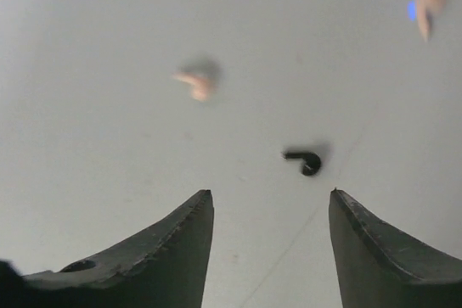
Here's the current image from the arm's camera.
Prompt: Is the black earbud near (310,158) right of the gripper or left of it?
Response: right

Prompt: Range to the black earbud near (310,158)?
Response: 11.0 inches

